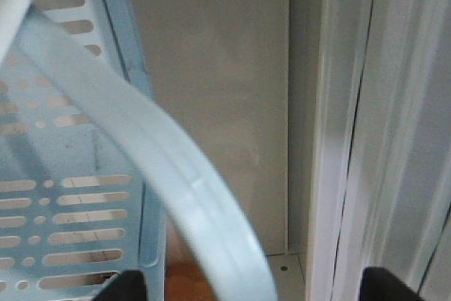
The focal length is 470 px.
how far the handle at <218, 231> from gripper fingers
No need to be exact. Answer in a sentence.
The gap between the jaw tips and the handle at <218, 231> is about 4 cm.

